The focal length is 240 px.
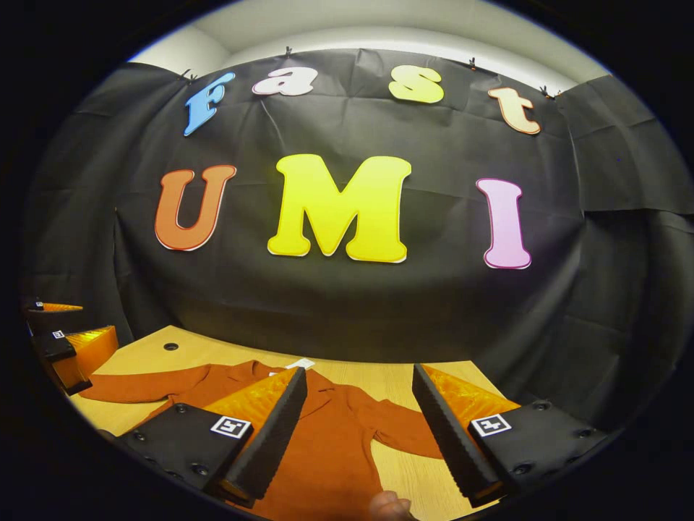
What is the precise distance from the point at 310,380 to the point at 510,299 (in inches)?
25.06

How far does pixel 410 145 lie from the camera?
0.595 m

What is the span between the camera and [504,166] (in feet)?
1.914

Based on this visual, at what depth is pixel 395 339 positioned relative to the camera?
63.3 cm

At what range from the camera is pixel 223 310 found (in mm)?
636

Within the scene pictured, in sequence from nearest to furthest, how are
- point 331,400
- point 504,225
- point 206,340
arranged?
point 331,400 → point 504,225 → point 206,340

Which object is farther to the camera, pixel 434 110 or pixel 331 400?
pixel 434 110

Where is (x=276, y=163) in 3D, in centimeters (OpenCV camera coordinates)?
(-20.6, -31.7, 59.4)

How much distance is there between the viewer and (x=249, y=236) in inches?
23.36

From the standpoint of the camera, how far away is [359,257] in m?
0.577

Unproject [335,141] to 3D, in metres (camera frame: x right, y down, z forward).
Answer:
(-0.040, -0.394, 0.597)

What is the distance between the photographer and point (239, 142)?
23.48 inches

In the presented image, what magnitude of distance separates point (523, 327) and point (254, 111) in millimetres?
1248

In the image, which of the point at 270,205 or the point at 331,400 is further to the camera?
the point at 270,205

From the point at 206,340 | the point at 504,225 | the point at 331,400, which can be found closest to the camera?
the point at 331,400

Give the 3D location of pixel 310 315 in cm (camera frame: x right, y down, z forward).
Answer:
(-10.1, 16.9, 61.6)

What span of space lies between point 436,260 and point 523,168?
20.95 inches

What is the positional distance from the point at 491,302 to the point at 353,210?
19.57 inches

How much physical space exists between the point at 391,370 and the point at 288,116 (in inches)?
37.71

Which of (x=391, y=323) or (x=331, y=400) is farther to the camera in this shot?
(x=391, y=323)

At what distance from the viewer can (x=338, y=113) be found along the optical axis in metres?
0.608

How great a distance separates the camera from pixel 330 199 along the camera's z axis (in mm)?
577

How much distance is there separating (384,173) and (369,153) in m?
0.088
